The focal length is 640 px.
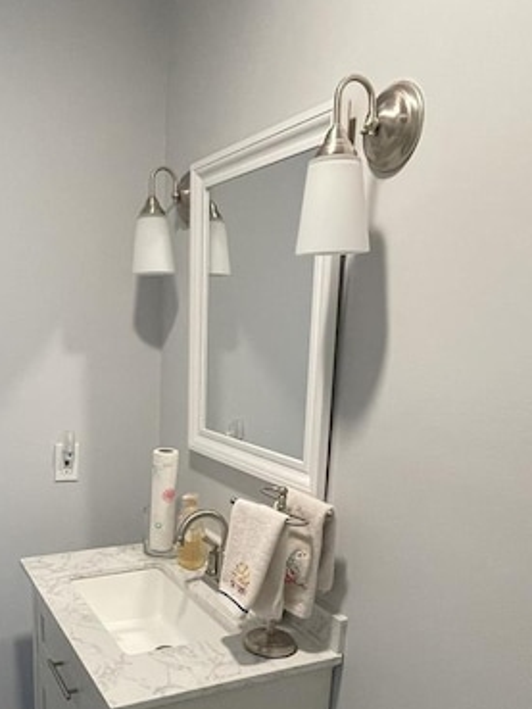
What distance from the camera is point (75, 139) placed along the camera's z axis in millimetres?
1816

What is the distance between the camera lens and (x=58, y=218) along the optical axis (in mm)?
1790

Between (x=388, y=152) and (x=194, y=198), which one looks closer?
(x=388, y=152)

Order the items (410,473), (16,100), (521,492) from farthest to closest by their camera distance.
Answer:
(16,100) > (410,473) > (521,492)

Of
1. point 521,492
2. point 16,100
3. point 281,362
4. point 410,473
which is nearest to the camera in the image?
point 521,492

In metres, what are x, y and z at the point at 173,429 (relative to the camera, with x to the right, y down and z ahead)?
(-0.28, 0.24, 1.87)

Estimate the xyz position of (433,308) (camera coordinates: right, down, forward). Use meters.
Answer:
(0.25, -0.06, 1.08)

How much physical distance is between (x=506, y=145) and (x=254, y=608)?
0.83 metres

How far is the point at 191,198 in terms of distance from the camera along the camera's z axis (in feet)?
5.80

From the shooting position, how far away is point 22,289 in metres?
1.73

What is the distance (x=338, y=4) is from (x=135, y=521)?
1405 mm

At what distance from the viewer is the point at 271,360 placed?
1452 mm

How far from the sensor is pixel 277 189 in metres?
1.47

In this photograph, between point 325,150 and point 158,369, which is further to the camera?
point 158,369

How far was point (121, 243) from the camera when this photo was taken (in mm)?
1897

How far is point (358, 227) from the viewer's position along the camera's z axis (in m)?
1.11

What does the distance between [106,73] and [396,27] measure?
96 cm

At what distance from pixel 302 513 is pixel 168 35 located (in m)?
1.43

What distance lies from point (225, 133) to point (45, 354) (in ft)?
2.42

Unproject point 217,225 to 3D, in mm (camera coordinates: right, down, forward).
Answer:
(-134, -296, 1667)

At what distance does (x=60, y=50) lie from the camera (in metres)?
1.79

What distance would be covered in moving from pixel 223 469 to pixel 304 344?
446mm

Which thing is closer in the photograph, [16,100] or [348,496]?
[348,496]
